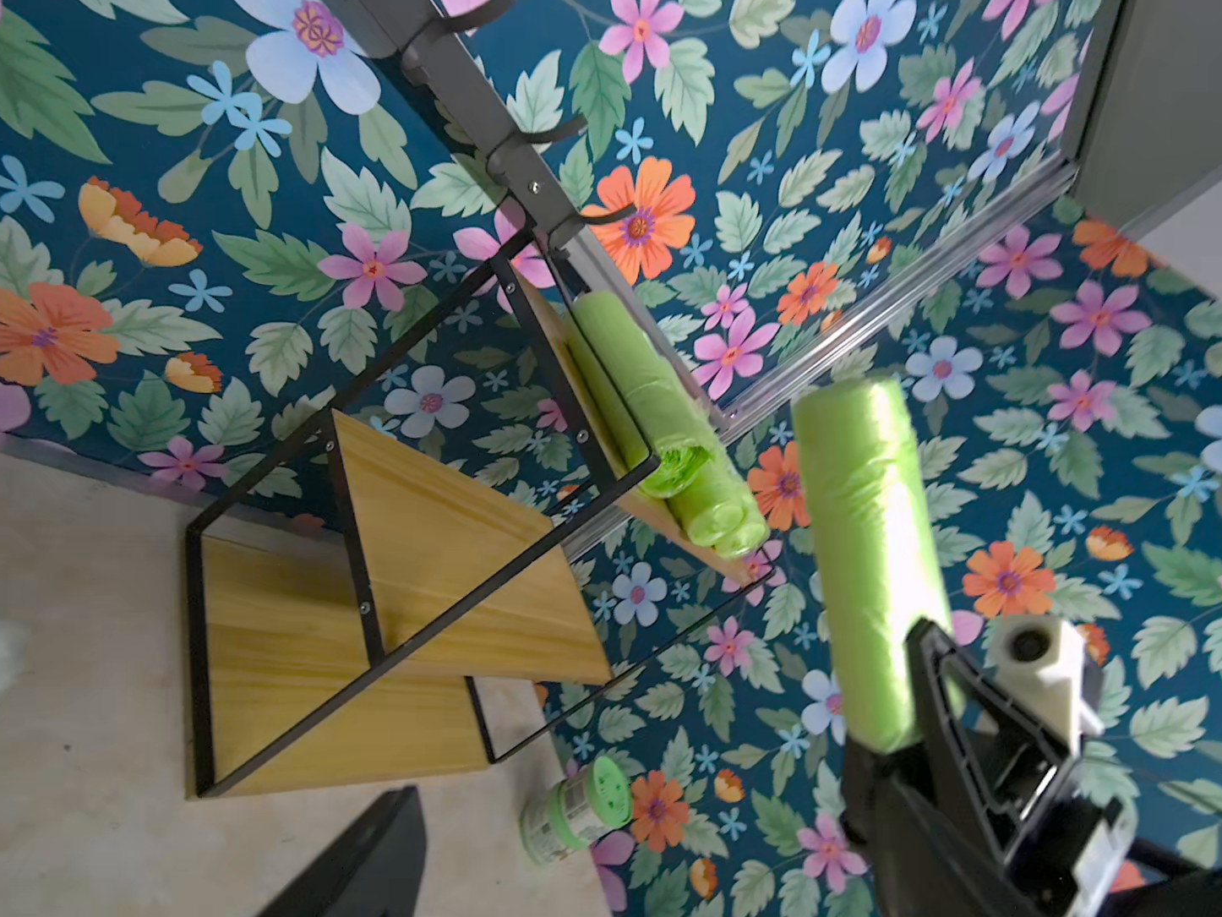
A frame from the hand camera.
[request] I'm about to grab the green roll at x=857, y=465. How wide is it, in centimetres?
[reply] 4.4 cm
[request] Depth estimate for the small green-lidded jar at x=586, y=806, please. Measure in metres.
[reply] 0.586 m
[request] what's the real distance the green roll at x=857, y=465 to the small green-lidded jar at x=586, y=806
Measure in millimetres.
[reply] 507 mm
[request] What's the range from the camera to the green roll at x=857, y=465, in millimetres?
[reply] 213 mm
